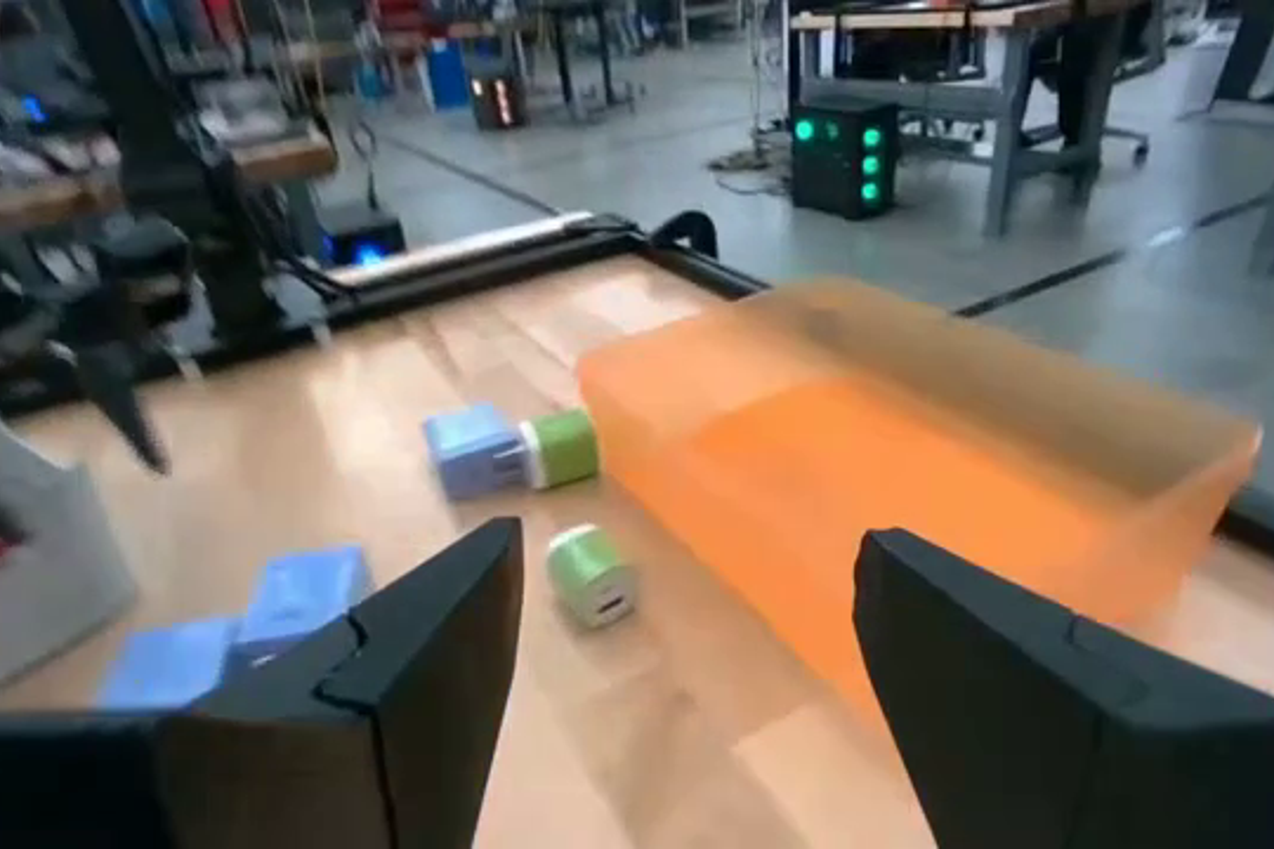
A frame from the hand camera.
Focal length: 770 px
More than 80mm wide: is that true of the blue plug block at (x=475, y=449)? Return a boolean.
false
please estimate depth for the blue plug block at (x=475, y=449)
It's 422mm away.
